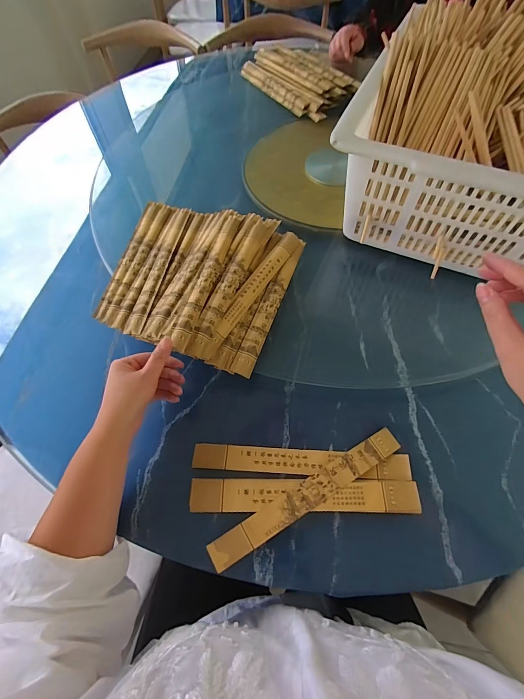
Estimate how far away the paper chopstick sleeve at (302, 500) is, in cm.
38.7
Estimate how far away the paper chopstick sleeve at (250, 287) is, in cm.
49.0
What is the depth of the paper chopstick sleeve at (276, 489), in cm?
38.2
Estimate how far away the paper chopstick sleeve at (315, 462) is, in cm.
40.6
